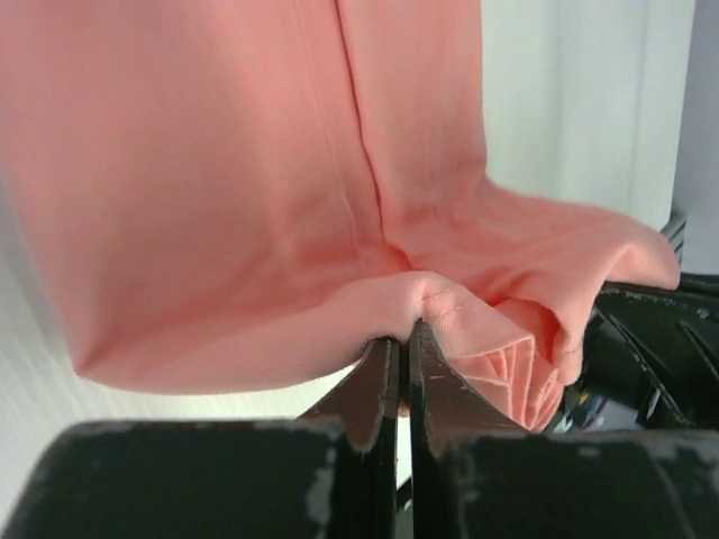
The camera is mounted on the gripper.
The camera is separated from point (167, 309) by 18.5 cm.
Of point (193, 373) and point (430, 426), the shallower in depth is point (430, 426).
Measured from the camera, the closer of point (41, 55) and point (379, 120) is point (41, 55).
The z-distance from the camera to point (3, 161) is 15.0 cm.
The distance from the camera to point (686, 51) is 48.4 cm.
